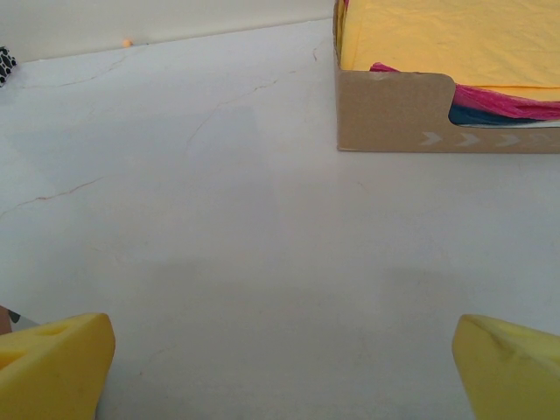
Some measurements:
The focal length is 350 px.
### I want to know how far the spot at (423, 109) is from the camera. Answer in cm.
around 19.6 centimetres

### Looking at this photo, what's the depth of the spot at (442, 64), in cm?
around 19.6 centimetres

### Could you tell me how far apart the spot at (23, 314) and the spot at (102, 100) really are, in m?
around 0.215 metres

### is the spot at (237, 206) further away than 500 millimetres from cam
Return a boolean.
false

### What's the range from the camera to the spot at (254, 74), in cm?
around 31.3 centimetres

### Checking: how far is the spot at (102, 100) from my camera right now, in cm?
around 32.6 centimetres

